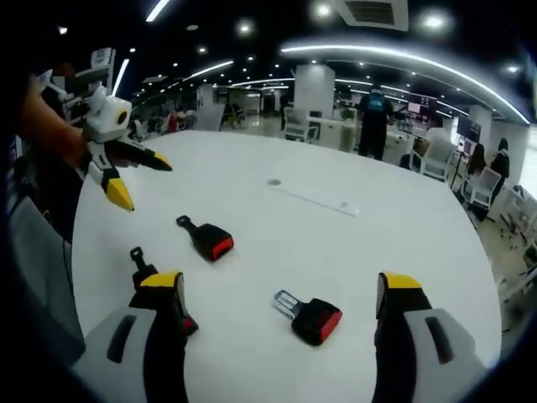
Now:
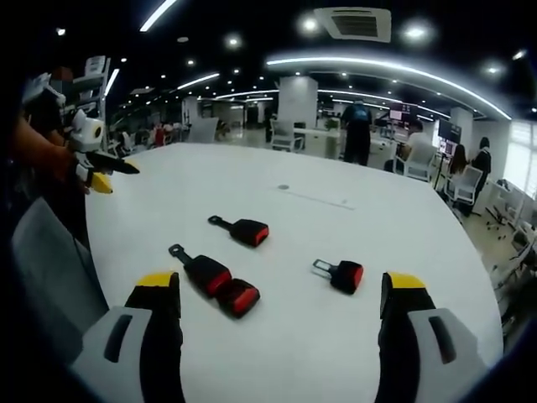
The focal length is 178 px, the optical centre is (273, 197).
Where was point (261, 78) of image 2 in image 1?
[276, 66]
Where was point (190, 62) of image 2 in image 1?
[202, 50]
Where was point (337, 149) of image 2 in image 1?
[353, 141]
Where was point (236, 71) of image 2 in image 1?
[250, 59]
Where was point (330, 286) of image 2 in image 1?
[291, 331]
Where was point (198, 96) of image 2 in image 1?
[213, 83]
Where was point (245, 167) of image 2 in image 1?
[242, 157]
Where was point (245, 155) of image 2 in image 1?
[247, 144]
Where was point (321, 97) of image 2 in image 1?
[339, 87]
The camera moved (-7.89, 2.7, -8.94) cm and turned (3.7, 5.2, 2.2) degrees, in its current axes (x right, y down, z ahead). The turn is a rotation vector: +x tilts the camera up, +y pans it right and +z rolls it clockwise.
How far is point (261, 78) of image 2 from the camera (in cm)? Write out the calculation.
Same point in image 1: (276, 66)
Lens distortion: too large to triangulate
Depth ≈ 509.3 cm
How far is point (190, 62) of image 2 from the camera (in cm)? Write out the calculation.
Same point in image 1: (202, 50)
Lens distortion: too large to triangulate
Depth ≈ 366.8 cm
